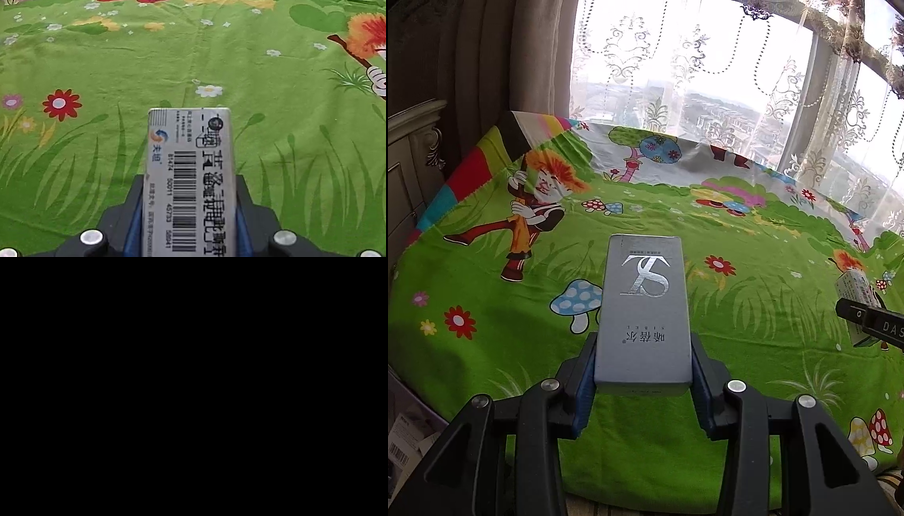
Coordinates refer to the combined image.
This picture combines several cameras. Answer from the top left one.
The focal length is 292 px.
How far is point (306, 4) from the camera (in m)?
0.307
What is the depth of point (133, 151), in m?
0.203
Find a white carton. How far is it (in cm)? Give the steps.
Position in the image: (189, 205)
Edges: (143, 204), (236, 204)
Size in pixels = 236 − 143 = 93 px
Actual size ≈ 3.2 cm
Depth = focal length × actual size ÷ size in pixels = 292 × 3.2 ÷ 93 = 10.0 cm
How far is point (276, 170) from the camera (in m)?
0.186
